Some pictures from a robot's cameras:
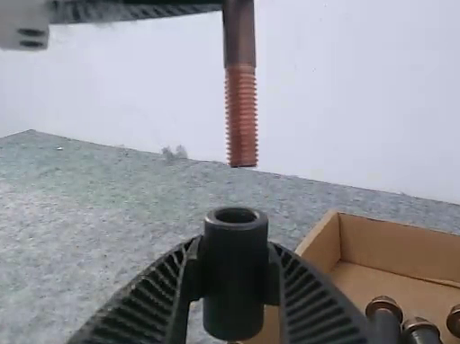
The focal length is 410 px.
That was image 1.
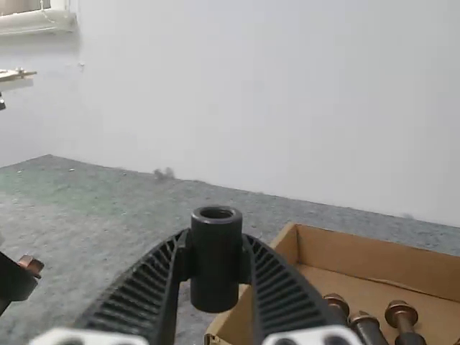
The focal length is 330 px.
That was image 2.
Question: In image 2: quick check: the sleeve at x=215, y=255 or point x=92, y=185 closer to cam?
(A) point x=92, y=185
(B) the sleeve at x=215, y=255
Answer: (B) the sleeve at x=215, y=255

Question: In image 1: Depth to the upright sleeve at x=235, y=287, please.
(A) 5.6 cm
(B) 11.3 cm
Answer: (B) 11.3 cm

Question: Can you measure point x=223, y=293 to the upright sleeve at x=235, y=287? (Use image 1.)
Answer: 0.4 cm

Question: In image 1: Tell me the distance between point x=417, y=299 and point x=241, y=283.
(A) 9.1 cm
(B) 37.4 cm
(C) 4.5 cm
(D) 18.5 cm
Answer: (D) 18.5 cm

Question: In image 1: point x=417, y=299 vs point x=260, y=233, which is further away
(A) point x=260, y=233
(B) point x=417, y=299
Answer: (B) point x=417, y=299

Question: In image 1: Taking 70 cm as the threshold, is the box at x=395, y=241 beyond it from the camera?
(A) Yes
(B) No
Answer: (B) No

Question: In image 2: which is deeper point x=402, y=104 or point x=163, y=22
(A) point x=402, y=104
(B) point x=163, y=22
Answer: (B) point x=163, y=22

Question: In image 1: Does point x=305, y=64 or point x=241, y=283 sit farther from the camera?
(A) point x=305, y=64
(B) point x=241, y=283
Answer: (A) point x=305, y=64

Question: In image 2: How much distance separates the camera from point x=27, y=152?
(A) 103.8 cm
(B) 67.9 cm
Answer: (B) 67.9 cm

